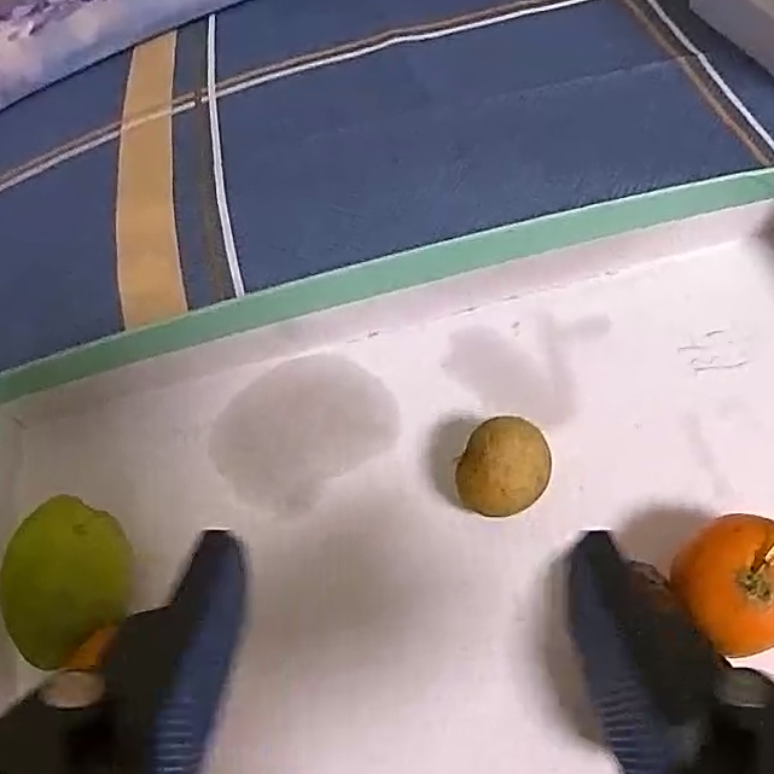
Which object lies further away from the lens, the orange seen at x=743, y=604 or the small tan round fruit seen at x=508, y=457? the small tan round fruit
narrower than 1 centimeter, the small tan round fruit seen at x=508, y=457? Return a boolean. false
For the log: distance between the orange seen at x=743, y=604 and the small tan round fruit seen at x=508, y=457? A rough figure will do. approximately 7 centimeters
